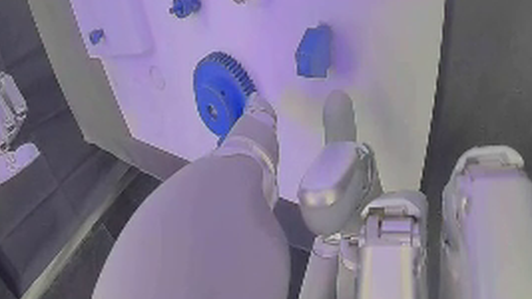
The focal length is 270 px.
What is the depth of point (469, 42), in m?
0.11
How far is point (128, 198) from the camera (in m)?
1.06
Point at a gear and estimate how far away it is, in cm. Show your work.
Position in the image: (220, 92)
Edges: (199, 116), (238, 63)
Size in pixels = √((238 − 199)² + (116 − 63)²) = 66 px
True size ≈ 4.9 cm
Depth = focal length × true size ÷ size in pixels = 270 × 4.9 ÷ 66 = 20.0 cm
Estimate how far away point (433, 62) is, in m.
0.12
